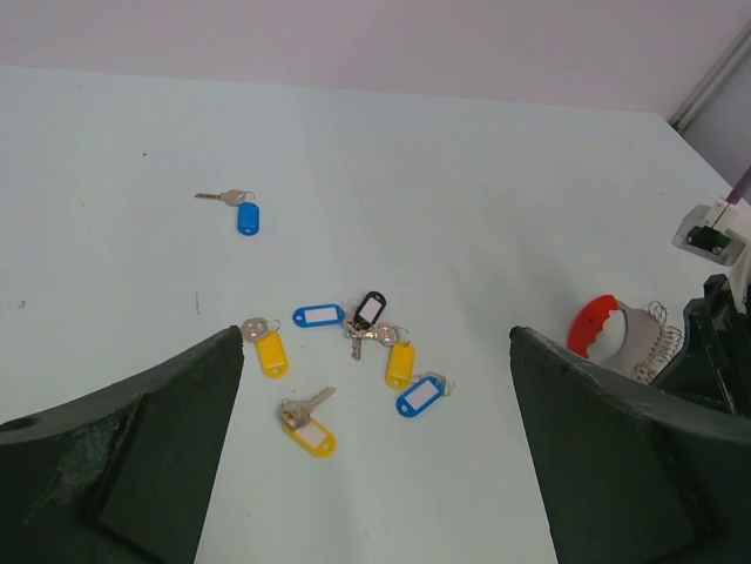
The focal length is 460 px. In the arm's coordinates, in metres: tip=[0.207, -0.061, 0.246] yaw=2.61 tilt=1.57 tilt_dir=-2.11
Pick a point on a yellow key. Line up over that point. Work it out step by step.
Yellow key: pixel (272, 357)
Where the gripper would land: (311, 517)
Offset right in the image ≈ -0.045 m
Offset up in the image ≈ 0.123 m
Image right, in the arm's axes = (cos(yaw), sin(yaw)) = (cos(2.61), sin(2.61)) = (-0.862, 0.507)
Image up, in the arm's axes = (-sin(yaw), cos(yaw)) = (-0.507, -0.862)
Move = offset right · image right + offset up · image up = -0.045 · (-0.862, 0.507) + 0.123 · (-0.507, -0.862) = (-0.024, -0.129) m
Goal = tip + move = (0.207, -0.061) + (-0.024, -0.129) = (0.183, -0.190) m
Distance to move = √((-0.024)² + (-0.129)²) = 0.131 m
Lined up already (within 0.02 m)? 0.131 ≥ 0.02, so no
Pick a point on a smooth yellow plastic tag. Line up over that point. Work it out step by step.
Smooth yellow plastic tag: pixel (403, 351)
Where the gripper would land: (311, 517)
Offset right in the image ≈ 0.072 m
Offset up in the image ≈ 0.142 m
Image right, in the arm's axes = (cos(yaw), sin(yaw)) = (cos(2.61), sin(2.61)) = (-0.862, 0.507)
Image up, in the arm's axes = (-sin(yaw), cos(yaw)) = (-0.507, -0.862)
Move = offset right · image right + offset up · image up = 0.072 · (-0.862, 0.507) + 0.142 · (-0.507, -0.862) = (-0.134, -0.086) m
Goal = tip + move = (0.207, -0.061) + (-0.134, -0.086) = (0.073, -0.147) m
Distance to move = √((-0.134)² + (-0.086)²) = 0.159 m
Lined up already (within 0.02 m)? 0.159 ≥ 0.02, so no
